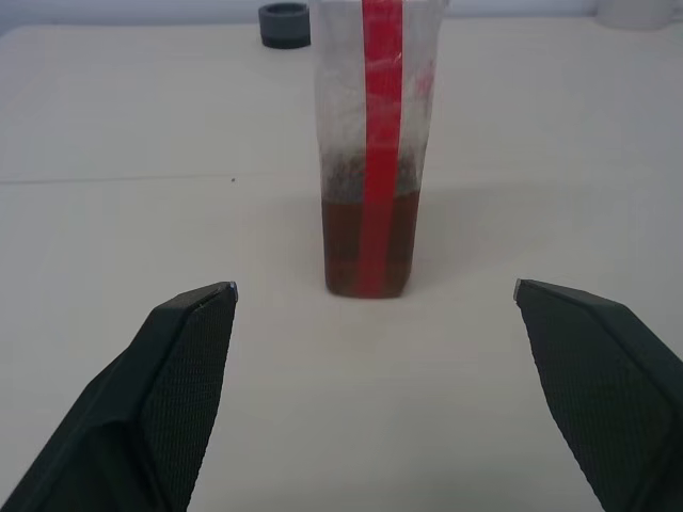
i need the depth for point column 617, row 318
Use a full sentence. The camera's distance to point column 617, row 318 comes out to 7.2 cm.
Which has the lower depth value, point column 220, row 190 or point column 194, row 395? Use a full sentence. Looking at point column 220, row 190 and point column 194, row 395, the camera sits closer to point column 194, row 395.
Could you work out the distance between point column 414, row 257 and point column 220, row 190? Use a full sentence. A string stretched from point column 414, row 257 to point column 220, row 190 would measure 13.1 cm.
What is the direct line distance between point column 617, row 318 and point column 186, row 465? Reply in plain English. Straight-line distance, point column 617, row 318 to point column 186, row 465: 7.8 cm.
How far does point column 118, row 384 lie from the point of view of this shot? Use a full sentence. The camera sees point column 118, row 384 at a depth of 6.1 cm.
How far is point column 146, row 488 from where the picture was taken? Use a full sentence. The photo places point column 146, row 488 at a depth of 6.1 cm.
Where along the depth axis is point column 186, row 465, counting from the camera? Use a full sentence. Seen from the camera, point column 186, row 465 lies at a depth of 7.0 cm.
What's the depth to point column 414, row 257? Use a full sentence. In camera coordinates, point column 414, row 257 has a depth of 21.9 cm.
